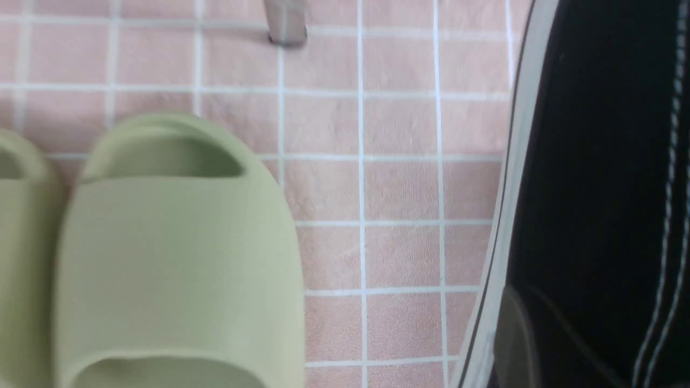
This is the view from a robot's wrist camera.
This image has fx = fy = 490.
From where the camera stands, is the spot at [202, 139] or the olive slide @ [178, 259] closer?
In the depth comparison of the spot at [202, 139] and the olive slide @ [178, 259], the closer one is the olive slide @ [178, 259].

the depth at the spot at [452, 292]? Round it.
By my estimate, the spot at [452, 292] is 29cm from the camera.

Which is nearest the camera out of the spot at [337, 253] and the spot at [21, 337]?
The spot at [337, 253] and the spot at [21, 337] differ in depth, and the closer of them is the spot at [21, 337].

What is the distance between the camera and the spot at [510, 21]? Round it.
The spot at [510, 21] sits 31cm from the camera.

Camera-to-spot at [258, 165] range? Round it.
The camera depth at the spot at [258, 165] is 26cm.

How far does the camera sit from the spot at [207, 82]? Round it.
The depth of the spot at [207, 82] is 28cm.

